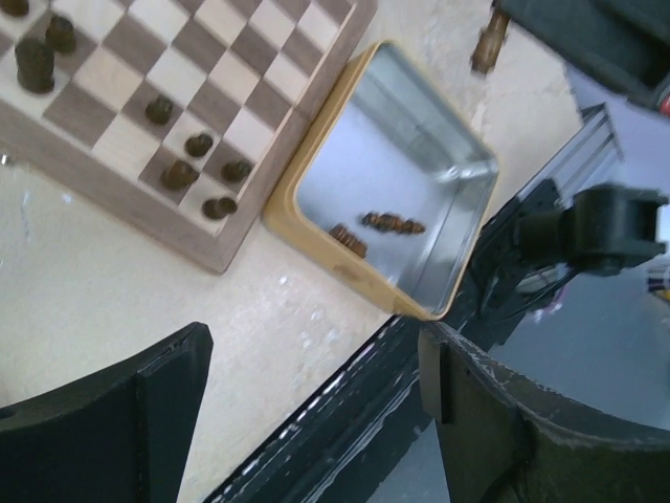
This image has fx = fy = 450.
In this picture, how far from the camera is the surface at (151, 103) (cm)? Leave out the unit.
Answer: 29.3
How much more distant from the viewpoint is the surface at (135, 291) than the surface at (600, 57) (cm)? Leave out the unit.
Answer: 11.5
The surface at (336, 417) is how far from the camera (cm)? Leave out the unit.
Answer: 39.4
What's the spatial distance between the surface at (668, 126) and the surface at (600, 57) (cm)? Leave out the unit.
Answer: 58.2
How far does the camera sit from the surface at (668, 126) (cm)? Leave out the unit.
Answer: 63.9
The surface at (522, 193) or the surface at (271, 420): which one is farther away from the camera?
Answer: surface at (522, 193)
